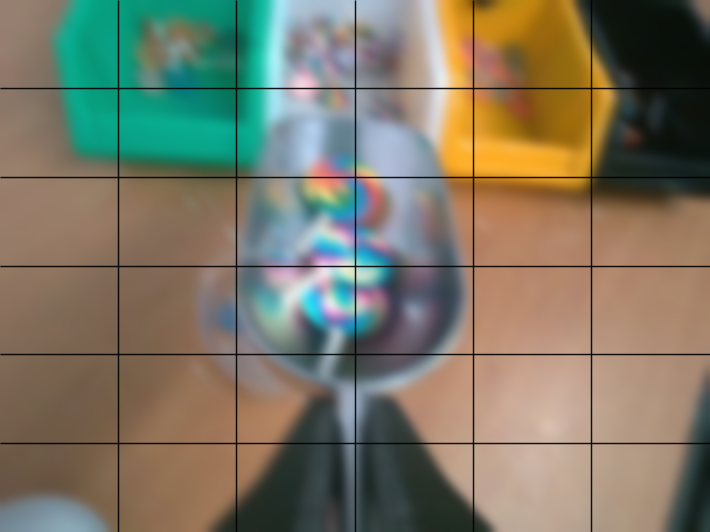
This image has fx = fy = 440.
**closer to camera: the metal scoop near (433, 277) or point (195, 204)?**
The metal scoop near (433, 277).

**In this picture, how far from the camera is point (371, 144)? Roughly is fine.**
~139 millimeters.

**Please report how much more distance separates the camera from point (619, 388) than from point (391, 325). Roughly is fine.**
~167 millimeters.

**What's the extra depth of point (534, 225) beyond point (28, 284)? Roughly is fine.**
~77 millimeters.

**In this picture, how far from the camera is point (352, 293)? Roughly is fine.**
~123 millimeters.

